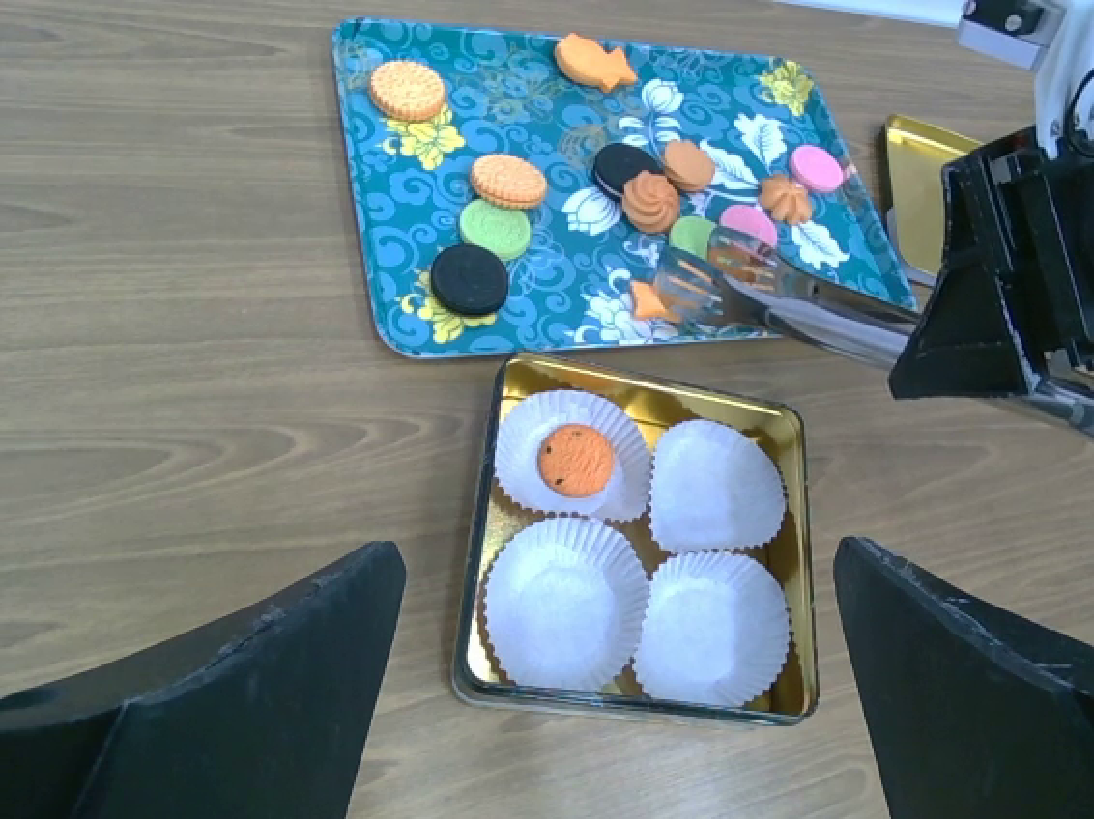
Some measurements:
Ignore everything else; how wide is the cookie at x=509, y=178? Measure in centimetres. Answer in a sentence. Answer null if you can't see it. The cookie at x=509, y=178 measures 4.7 cm across.
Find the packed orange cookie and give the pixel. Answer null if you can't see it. x=573, y=460
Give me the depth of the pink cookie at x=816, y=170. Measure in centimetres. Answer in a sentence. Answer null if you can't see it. The distance from the camera to the pink cookie at x=816, y=170 comes out to 57.9 cm.
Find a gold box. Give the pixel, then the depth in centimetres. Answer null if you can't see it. x=638, y=381, 41.5 cm
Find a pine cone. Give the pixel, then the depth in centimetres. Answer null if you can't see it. null
